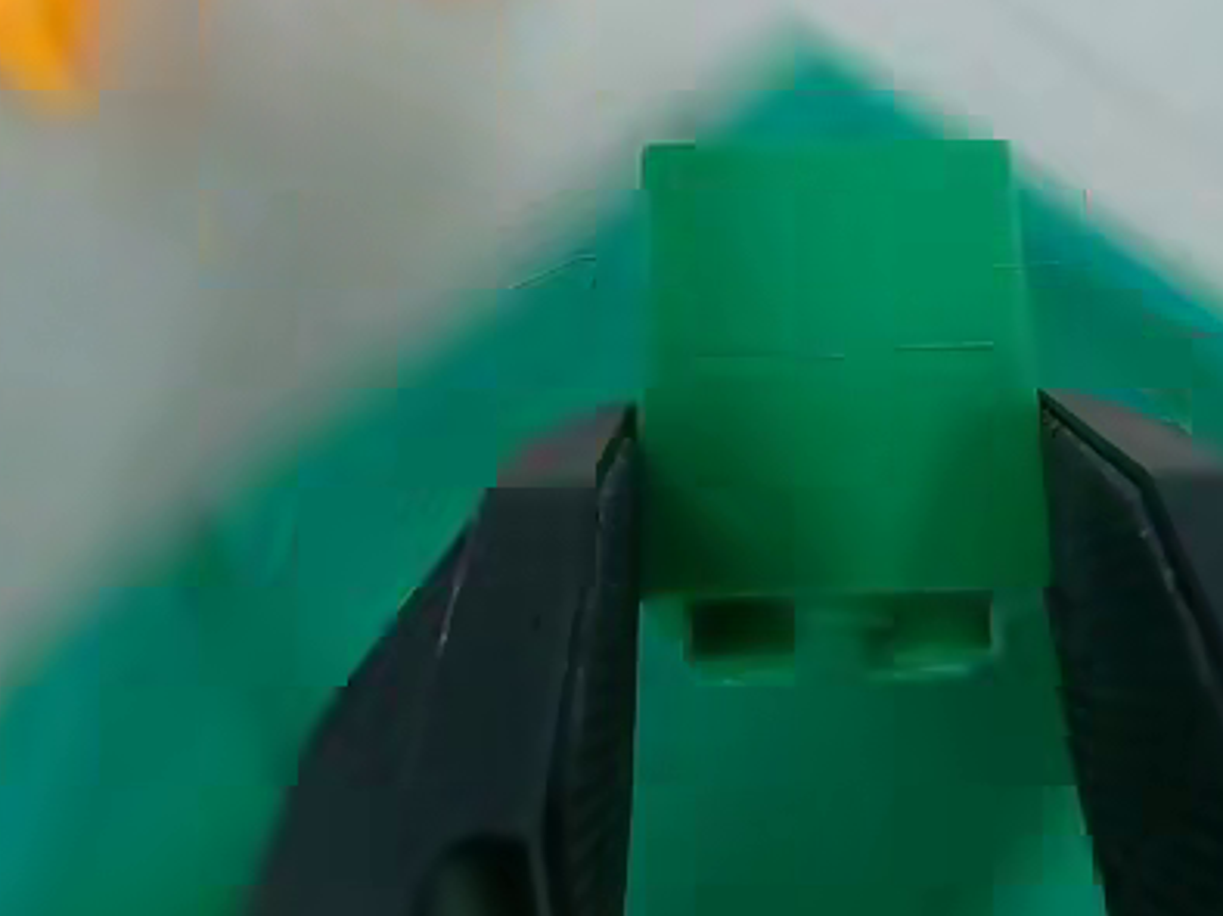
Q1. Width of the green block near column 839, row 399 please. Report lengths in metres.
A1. 0.029

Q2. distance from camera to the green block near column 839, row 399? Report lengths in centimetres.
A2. 9.1

